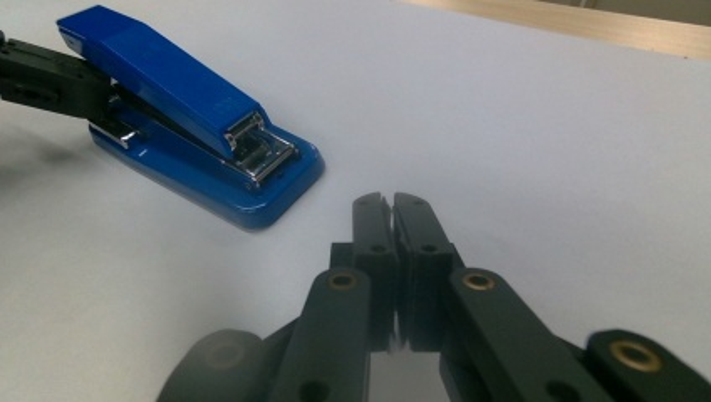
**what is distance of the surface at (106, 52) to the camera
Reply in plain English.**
The photo places the surface at (106, 52) at a depth of 6.1in.

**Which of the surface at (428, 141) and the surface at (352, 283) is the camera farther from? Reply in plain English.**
From the camera's viewpoint, the farther of the surface at (428, 141) and the surface at (352, 283) is the surface at (428, 141).

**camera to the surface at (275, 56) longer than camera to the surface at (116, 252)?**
yep

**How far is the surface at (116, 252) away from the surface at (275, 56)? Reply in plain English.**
The direct distance between the surface at (116, 252) and the surface at (275, 56) works out to 6.3in.

